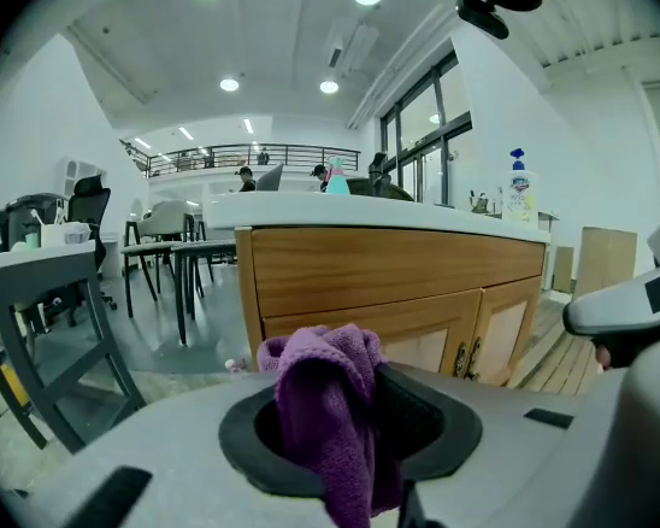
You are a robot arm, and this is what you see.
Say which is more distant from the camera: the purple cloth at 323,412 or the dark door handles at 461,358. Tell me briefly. the dark door handles
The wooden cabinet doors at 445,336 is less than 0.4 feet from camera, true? Nope.
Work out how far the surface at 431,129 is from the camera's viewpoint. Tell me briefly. I'd say 10.0 feet.
